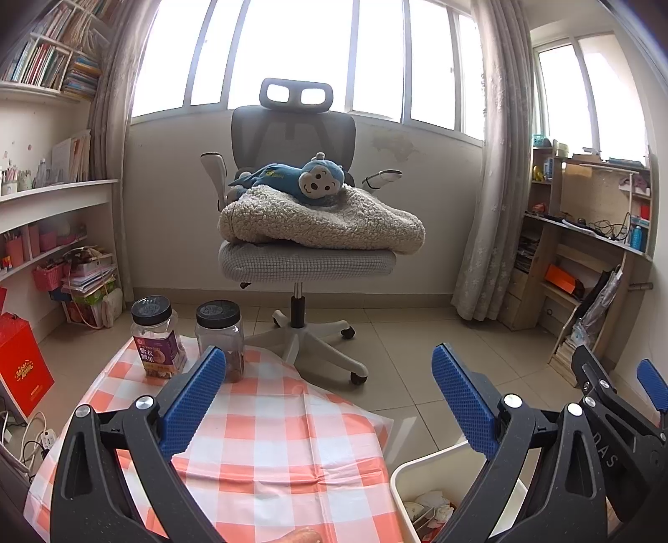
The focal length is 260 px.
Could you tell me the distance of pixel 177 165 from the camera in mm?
1084

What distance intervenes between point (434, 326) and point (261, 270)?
1110 millimetres

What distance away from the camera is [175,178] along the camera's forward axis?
1.104m

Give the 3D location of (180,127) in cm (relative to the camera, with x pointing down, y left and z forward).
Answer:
(-78.5, 78.2, 101.9)

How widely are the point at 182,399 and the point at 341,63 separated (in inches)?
62.89

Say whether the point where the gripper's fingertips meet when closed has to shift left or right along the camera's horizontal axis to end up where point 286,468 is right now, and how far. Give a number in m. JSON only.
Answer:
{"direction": "left", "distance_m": 0.068}

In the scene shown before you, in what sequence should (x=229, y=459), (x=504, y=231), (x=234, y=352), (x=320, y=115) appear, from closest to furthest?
(x=229, y=459) → (x=234, y=352) → (x=320, y=115) → (x=504, y=231)

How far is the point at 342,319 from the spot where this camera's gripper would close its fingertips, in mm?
1248

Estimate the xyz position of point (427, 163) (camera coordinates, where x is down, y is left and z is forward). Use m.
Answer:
(-0.634, -0.555, 1.274)

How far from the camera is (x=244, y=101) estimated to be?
106.5 centimetres

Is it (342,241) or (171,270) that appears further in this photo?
(171,270)

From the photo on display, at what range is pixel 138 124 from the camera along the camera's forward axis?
3.119 feet

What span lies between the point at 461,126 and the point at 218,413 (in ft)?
5.787

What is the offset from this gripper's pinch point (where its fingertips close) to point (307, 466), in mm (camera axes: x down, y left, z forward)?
(270, 34, 200)

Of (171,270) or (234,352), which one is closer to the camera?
(234,352)

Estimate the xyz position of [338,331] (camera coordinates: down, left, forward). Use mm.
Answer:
(239, -42, 1115)

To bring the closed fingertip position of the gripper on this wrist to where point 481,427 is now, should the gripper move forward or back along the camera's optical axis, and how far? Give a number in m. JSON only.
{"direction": "back", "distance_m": 0.063}

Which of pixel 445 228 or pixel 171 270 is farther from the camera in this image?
pixel 445 228

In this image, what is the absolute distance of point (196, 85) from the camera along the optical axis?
3.190 feet

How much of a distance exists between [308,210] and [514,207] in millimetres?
1214

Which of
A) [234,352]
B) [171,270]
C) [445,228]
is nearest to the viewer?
[234,352]

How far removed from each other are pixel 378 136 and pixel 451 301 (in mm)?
1053

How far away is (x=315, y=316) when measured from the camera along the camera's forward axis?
1.363 m

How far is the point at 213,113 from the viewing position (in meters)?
1.032

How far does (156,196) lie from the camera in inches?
43.75

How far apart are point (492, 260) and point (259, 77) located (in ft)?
5.256

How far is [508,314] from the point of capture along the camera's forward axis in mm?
1315
